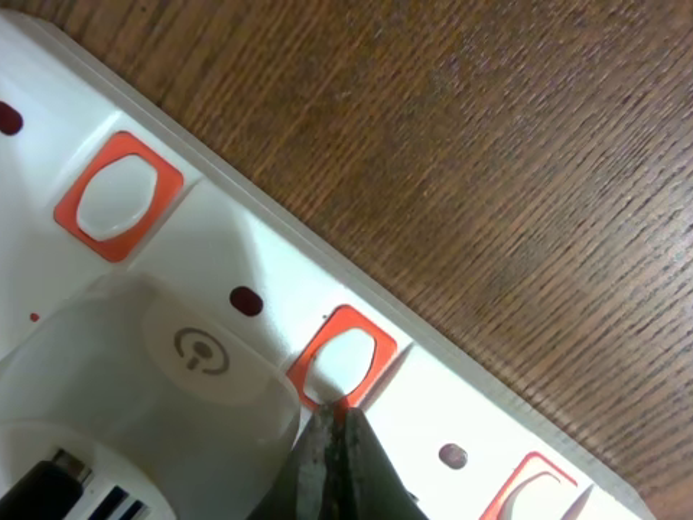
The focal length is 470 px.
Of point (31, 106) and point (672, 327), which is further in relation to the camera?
point (672, 327)

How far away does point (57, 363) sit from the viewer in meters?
0.078

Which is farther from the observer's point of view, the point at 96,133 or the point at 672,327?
the point at 672,327

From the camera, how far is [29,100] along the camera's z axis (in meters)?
0.094

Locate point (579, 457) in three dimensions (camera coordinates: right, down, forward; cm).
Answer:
(6.0, 5.1, 12.1)

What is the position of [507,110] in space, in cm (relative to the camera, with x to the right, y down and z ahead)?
(3.6, -3.3, 10.4)

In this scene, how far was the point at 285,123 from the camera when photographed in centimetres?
10.8

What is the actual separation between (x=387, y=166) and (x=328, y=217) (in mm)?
19

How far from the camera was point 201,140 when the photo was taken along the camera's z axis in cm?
11.1

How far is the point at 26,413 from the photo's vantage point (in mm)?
72

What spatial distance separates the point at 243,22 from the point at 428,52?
0.041 m

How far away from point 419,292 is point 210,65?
73 millimetres

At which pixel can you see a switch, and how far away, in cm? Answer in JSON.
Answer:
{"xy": [345, 358], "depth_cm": 10.8}

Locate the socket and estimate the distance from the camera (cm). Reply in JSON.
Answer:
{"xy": [215, 230], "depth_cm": 10.1}

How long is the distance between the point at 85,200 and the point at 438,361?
3.38 inches

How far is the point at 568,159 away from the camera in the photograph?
4.16 inches

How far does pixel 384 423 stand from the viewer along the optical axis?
112 millimetres

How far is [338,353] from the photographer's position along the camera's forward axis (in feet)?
0.353

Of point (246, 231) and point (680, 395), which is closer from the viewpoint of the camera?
point (246, 231)
